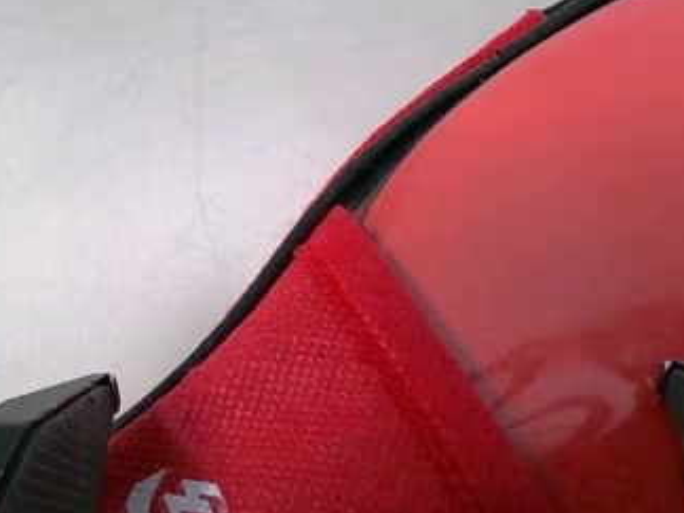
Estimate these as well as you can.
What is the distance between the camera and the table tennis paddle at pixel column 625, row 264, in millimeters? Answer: 107 millimeters
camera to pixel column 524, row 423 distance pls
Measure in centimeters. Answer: 10.1 centimeters
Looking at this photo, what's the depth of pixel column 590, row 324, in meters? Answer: 0.105 meters
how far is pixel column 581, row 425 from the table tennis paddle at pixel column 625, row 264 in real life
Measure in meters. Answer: 0.022 meters
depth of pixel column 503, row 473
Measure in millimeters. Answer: 94 millimeters
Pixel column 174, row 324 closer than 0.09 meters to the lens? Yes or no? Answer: No
